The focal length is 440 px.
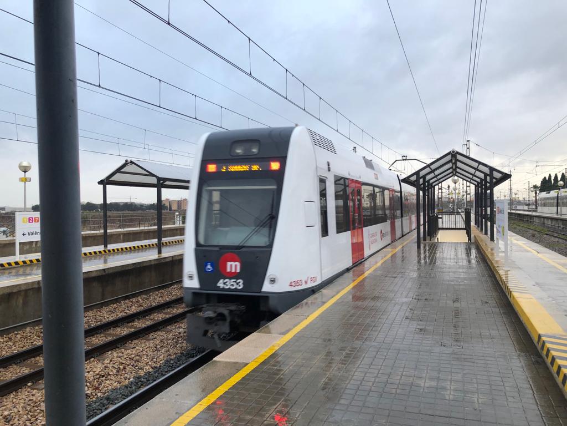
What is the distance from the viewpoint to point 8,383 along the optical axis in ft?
19.0

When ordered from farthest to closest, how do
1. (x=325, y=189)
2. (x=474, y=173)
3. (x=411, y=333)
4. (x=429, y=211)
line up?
(x=429, y=211) → (x=474, y=173) → (x=325, y=189) → (x=411, y=333)

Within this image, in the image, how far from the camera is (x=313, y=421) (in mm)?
3287

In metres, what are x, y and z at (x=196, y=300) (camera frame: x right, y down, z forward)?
(-1.36, 1.37, 6.80)

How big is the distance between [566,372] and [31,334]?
8847 mm

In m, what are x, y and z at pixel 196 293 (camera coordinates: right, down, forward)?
(-1.36, 1.25, 6.79)

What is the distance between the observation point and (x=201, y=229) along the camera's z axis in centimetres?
691

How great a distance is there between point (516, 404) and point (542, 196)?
64850 mm

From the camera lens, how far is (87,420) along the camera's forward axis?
4.83 m

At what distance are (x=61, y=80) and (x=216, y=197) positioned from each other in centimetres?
462

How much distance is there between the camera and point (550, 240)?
23.8m

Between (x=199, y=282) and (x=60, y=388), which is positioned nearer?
(x=60, y=388)

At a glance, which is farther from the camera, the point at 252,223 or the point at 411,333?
the point at 252,223

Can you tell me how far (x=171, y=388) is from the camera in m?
3.94

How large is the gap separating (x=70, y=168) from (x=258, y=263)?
430cm

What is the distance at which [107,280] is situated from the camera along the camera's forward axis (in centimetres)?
1132

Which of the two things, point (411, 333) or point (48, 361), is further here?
point (411, 333)

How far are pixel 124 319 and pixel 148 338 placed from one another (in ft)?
4.41

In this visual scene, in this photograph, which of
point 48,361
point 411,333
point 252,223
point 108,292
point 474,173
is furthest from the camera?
point 474,173

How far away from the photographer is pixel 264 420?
330 cm

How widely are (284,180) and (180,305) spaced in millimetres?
5486

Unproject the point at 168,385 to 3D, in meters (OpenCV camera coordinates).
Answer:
(-1.54, 2.32, 5.87)

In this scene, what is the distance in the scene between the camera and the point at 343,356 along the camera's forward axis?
4.63 m
